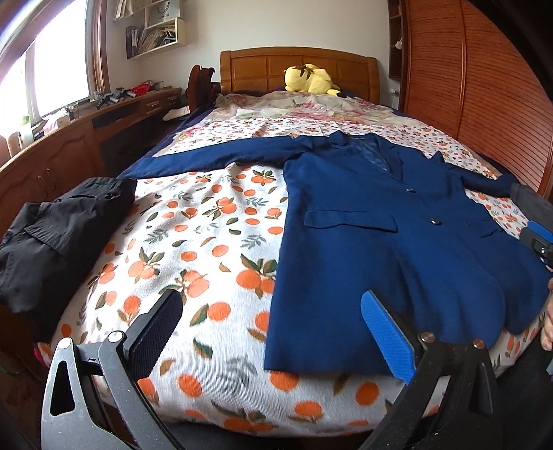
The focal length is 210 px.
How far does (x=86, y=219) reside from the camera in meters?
0.231

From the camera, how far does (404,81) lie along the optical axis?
112.2cm

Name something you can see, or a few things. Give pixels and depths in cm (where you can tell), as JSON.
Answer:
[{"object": "bed", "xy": [214, 222], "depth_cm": 29.2}, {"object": "navy blue blazer", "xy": [387, 249], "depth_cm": 21.1}, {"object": "black garment", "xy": [62, 228]}]

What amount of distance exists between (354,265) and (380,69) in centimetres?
221.7

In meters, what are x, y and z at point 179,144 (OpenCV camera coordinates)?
(-0.297, -0.291, 0.611)

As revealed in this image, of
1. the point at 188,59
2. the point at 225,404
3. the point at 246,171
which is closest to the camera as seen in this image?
the point at 225,404

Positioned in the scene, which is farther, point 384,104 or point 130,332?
point 384,104

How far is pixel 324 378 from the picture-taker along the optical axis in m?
0.123

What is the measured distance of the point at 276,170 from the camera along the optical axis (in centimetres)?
41.5

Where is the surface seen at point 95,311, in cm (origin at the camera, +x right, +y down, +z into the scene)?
(-19.1, 8.4, 16.4)

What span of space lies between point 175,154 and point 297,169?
34.4 cm

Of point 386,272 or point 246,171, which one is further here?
point 246,171

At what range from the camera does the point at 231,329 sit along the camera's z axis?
0.508ft

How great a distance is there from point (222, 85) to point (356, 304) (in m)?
1.957

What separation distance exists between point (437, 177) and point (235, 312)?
528mm

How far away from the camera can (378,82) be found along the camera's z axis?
141.7cm

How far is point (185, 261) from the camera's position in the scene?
0.228 metres

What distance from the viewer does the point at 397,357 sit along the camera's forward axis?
0.065 meters
